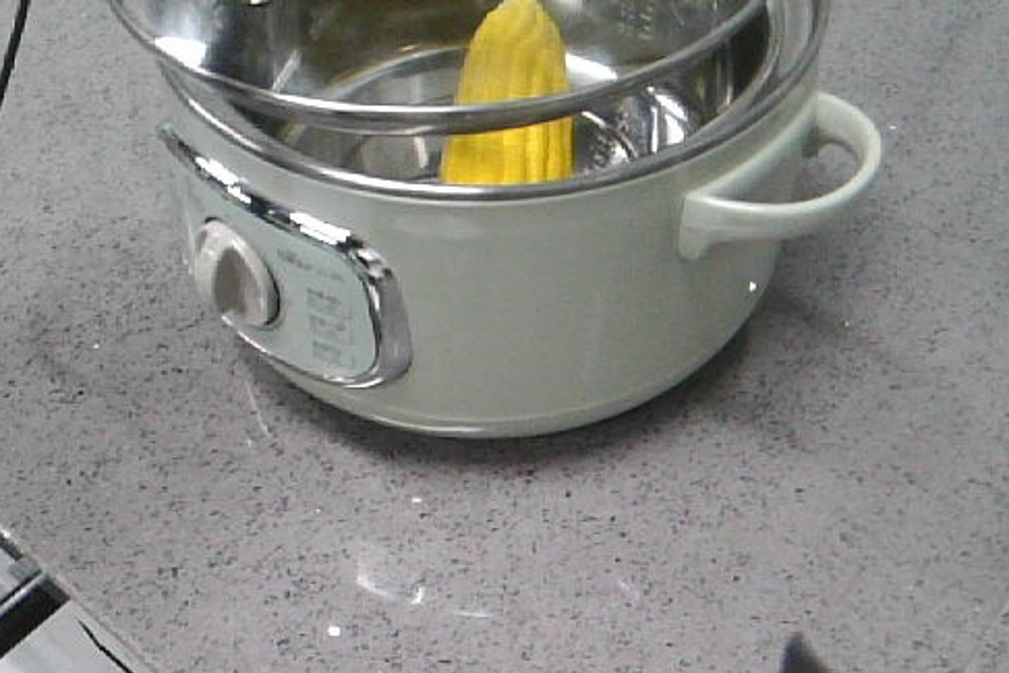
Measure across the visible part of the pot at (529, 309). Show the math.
True size: about 21.9 cm
Opposite edges: (192, 263), (860, 196)
Size in pixels = sqrt((860 - 192)^2 + (263 - 196)^2) = 671 px
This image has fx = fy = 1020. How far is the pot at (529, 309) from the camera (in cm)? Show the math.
Depth = focal length * true size / size in pixels = 1020 * 21.9 / 671 = 33.3 cm
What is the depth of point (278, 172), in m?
0.315
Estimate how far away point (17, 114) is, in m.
0.556
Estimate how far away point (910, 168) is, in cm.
50.3
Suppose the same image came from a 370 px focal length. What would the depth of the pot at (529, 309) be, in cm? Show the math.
Depth = focal length * true size / size in pixels = 370 * 21.9 / 671 = 12.1 cm
